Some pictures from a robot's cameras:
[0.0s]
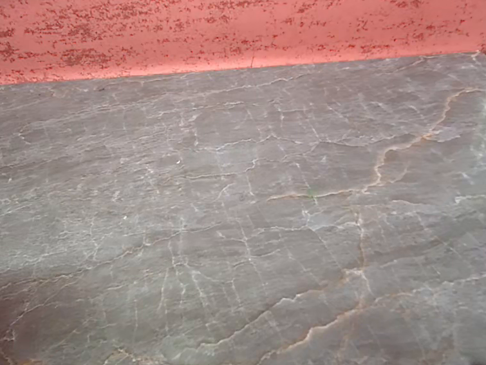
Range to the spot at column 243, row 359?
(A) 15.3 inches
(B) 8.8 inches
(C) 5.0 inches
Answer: B
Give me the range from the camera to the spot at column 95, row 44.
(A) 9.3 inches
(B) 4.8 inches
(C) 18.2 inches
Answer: C
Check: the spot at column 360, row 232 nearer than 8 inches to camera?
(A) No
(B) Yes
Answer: A
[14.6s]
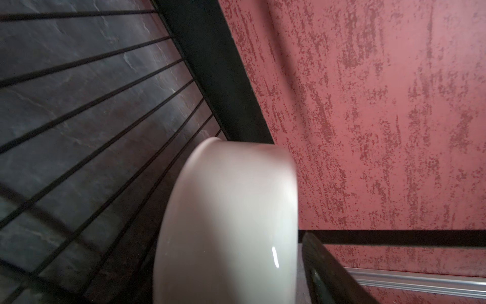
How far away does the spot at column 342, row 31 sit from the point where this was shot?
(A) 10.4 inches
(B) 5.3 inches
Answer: A
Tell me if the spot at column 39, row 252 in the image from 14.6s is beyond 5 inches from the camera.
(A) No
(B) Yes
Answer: A
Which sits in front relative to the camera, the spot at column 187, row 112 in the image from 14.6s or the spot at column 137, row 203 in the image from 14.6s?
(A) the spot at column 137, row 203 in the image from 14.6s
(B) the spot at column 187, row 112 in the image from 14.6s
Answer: A
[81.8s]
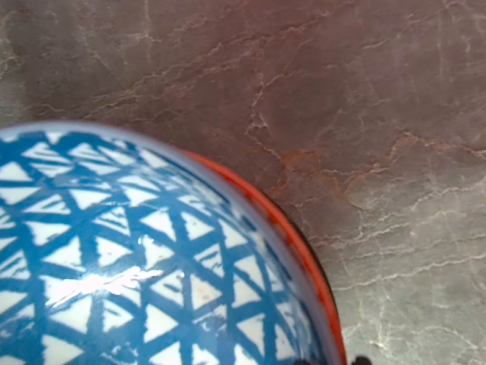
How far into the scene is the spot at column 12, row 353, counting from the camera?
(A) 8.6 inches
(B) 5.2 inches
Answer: B
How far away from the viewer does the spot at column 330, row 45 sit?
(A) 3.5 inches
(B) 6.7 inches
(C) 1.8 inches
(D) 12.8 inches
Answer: B
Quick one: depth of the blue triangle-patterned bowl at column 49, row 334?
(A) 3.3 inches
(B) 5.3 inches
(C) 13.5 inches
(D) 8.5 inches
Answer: B
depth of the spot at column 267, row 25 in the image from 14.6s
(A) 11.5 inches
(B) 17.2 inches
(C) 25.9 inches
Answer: A
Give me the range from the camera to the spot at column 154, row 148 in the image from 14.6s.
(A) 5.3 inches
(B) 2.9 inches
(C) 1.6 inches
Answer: A
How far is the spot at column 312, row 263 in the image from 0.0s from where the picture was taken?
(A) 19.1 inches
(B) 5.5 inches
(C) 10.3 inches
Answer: C
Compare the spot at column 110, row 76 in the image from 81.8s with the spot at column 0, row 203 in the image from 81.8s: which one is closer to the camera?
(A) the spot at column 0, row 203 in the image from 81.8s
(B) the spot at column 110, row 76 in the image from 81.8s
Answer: A
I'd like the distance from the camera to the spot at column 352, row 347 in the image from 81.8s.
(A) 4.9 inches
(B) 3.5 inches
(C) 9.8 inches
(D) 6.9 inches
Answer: D
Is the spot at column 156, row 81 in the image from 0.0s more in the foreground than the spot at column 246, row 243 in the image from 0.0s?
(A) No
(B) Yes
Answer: A
